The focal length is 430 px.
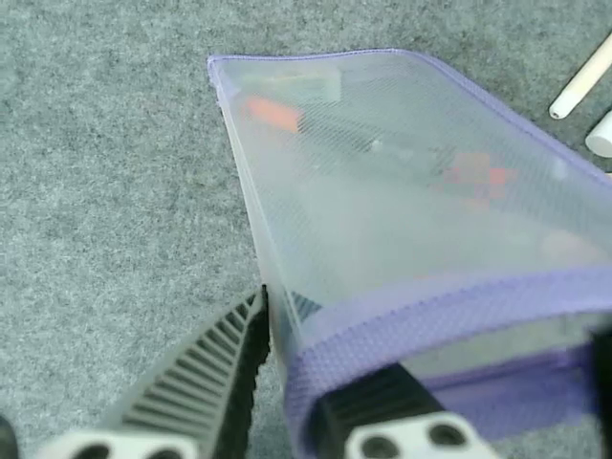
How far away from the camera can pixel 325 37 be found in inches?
10.33

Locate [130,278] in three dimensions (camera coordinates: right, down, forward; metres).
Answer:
(-0.104, 0.029, 0.259)

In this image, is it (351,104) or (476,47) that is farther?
(476,47)

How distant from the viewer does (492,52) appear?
0.889 feet

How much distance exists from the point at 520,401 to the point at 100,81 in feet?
0.857

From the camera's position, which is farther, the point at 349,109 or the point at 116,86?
the point at 116,86

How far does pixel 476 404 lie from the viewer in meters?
0.134

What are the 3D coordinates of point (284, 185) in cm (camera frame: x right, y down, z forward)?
(-0.8, -1.7, 16.2)

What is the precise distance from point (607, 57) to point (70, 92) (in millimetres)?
328

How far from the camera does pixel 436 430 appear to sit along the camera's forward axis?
73 mm

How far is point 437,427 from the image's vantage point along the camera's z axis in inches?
2.88

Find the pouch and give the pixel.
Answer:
(402,191)

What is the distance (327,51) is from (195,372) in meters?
0.223

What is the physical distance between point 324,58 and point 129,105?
0.390 feet

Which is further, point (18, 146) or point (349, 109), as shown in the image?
point (18, 146)

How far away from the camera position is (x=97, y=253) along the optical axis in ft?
0.844

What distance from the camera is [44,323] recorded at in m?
0.257

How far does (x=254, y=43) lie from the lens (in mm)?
259
